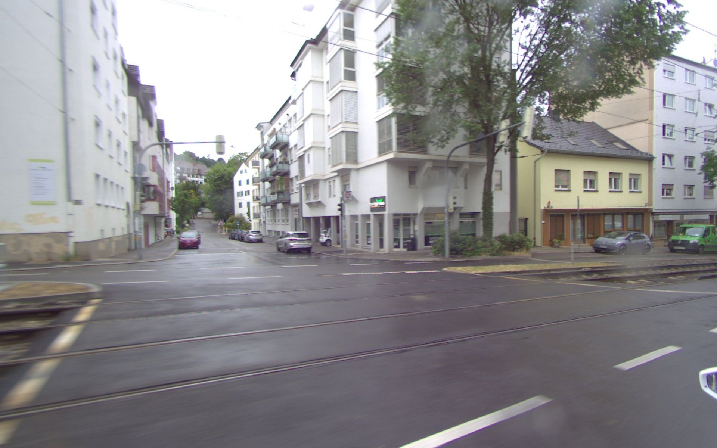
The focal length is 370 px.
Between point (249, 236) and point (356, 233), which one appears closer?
point (356, 233)

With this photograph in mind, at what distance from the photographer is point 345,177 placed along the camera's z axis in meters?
22.5

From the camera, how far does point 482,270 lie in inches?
485

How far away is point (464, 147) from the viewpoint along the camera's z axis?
23.4m

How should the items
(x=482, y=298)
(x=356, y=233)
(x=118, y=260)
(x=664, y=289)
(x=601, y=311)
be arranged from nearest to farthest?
1. (x=601, y=311)
2. (x=482, y=298)
3. (x=664, y=289)
4. (x=118, y=260)
5. (x=356, y=233)

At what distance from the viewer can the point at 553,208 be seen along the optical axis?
93.5ft

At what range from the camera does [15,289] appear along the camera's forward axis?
24.1ft

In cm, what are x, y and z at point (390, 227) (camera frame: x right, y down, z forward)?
(180, 2, 2238)

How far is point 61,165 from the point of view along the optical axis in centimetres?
1555

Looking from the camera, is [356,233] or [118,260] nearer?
[118,260]

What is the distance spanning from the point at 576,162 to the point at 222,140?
26.7 metres

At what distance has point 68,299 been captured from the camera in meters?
7.08

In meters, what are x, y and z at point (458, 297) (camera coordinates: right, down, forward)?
(1.99, 1.39, 7.51)

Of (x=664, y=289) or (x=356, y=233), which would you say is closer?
(x=664, y=289)

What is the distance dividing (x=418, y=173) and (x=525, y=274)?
1253 cm

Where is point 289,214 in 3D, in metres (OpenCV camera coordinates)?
(-8.54, -1.35, 43.52)

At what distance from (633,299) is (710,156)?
110 ft

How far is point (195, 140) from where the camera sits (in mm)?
19051

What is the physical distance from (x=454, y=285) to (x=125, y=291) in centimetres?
747

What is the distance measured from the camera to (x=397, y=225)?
79.5ft

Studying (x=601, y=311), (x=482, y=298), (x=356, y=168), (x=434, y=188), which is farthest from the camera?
(x=356, y=168)

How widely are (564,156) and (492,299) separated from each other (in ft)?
86.0

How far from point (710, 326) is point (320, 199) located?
28.1 metres
